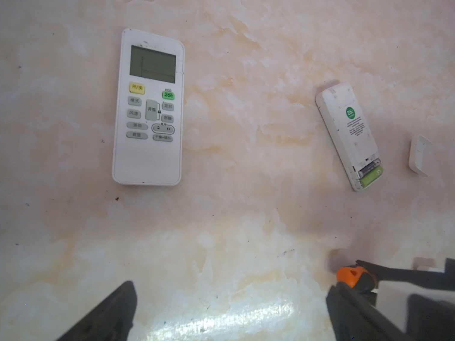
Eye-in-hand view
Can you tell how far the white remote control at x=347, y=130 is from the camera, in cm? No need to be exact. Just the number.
25
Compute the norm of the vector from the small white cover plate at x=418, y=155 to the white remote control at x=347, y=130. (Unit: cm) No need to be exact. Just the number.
16
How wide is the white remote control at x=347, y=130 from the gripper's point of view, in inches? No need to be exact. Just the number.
2
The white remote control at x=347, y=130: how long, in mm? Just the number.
128
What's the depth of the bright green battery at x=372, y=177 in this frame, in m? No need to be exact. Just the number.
0.26
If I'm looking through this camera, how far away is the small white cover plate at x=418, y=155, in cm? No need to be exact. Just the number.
31
